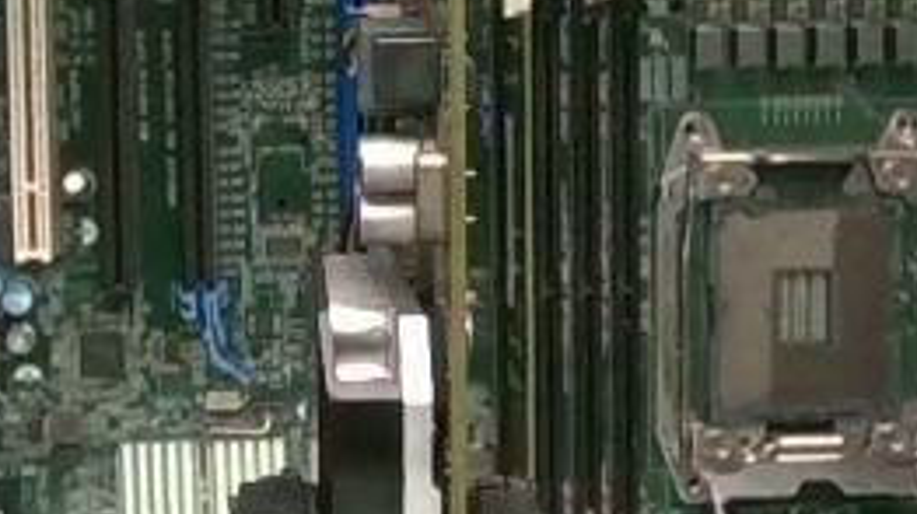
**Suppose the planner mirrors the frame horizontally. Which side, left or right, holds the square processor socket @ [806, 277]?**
Left.

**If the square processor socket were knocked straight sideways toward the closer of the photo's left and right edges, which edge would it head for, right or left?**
Right.

